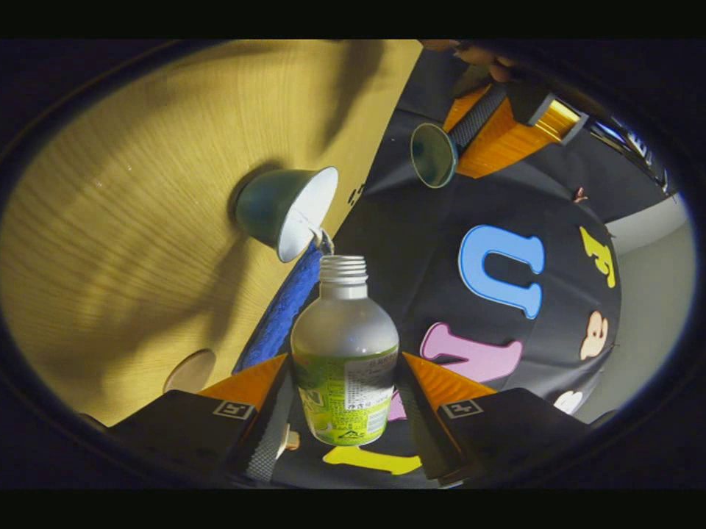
Prompt: Depth estimate for the surface at x=498, y=177, please. [centimeters]
Response: 65.1

Prompt: What's the z-distance of the surface at x=316, y=349 from the camera (centimeters)?
Response: 11.5

Prompt: How far from the camera would you say the surface at x=539, y=271 is (centimeters)?
Response: 52.4

Prompt: Could you estimate how far the surface at x=433, y=357 is from the camera (centimeters)?
Response: 49.1

Prompt: what is distance between the surface at x=316, y=349 and the surface at x=539, y=271
[centimeters]
Response: 69.5

Prompt: the camera and the surface at x=406, y=237 less than 100cm apart? Return a boolean.
Response: True

Prompt: What is the distance between the camera and the surface at x=487, y=289 (centimeters)?
Response: 53.4

